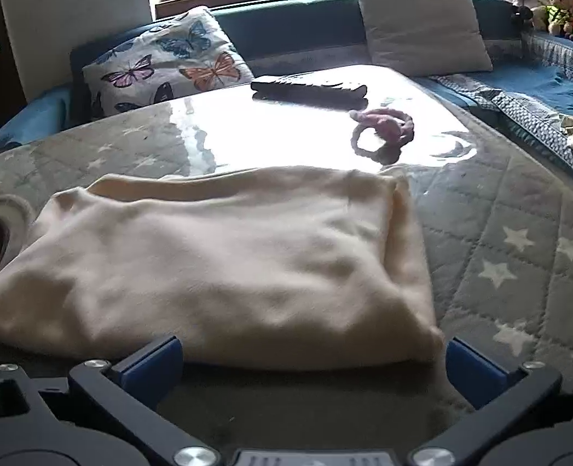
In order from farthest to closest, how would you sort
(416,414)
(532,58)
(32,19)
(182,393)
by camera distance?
(532,58), (32,19), (182,393), (416,414)

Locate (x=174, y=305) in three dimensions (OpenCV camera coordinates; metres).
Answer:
(-0.054, 0.034, 0.190)

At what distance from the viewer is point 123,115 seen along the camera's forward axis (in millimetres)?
550

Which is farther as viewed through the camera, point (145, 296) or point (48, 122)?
point (48, 122)

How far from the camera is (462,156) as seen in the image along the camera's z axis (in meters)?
0.323

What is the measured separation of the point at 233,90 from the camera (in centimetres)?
56.2

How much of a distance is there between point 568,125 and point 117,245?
4.447ft

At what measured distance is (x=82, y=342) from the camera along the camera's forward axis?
0.617 ft

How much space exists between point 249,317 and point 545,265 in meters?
0.174

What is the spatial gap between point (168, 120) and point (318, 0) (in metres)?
1.496

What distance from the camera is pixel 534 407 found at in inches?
2.58

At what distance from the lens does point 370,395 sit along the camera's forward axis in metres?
0.163

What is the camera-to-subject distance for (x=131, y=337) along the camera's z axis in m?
0.182

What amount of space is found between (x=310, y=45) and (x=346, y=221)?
5.708ft

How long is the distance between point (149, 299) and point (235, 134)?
26.4 centimetres

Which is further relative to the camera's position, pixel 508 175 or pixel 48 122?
pixel 48 122

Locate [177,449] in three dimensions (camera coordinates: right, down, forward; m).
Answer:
(-0.019, 0.037, 0.061)

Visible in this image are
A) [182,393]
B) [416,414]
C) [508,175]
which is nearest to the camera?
[416,414]

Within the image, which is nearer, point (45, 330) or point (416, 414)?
point (416, 414)

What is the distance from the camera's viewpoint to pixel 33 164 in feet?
1.521

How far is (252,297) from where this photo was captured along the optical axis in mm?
184

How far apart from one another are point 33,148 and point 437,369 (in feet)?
1.991

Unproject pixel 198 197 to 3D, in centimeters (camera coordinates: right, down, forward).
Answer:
(-6.1, -2.5, 27.7)
